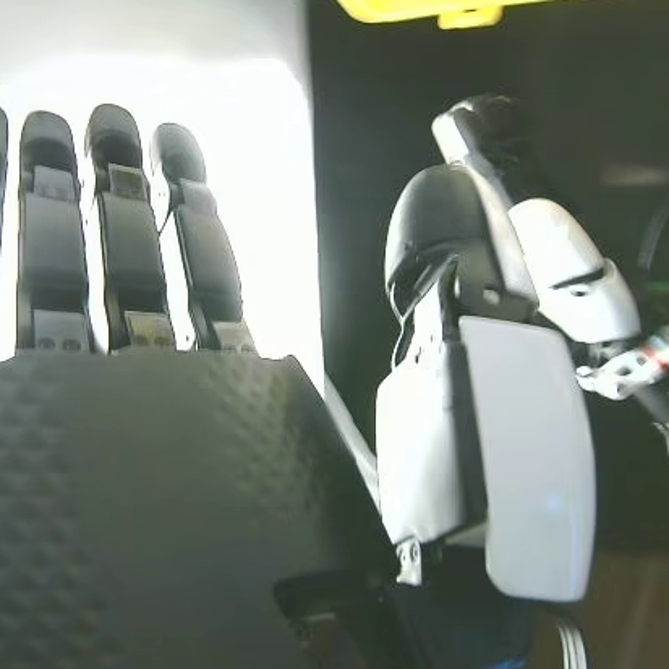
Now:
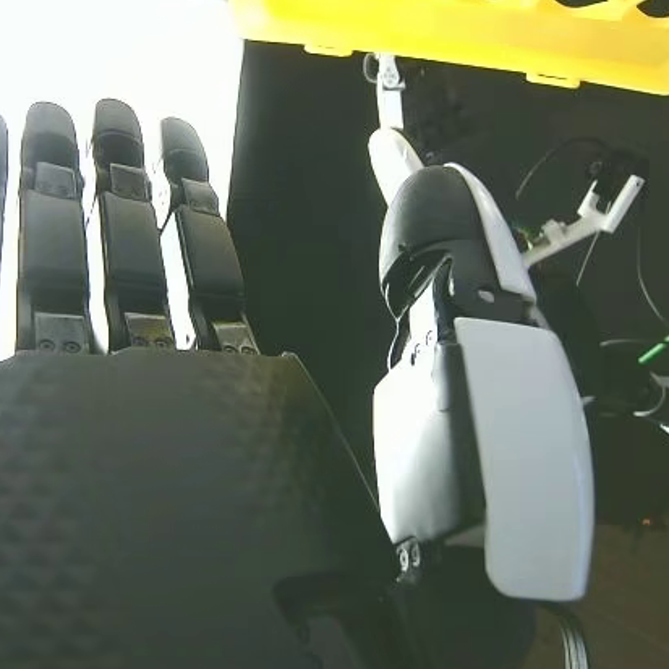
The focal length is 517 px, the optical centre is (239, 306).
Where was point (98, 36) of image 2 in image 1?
[151, 128]
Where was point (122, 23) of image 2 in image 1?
[175, 109]
